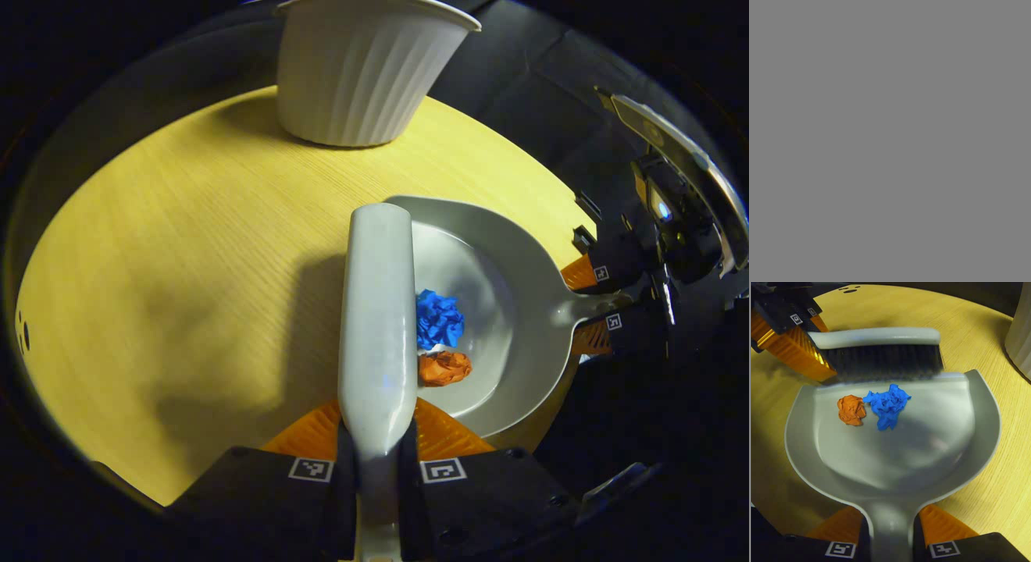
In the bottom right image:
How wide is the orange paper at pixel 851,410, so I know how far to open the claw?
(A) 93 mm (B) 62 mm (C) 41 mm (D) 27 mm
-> D
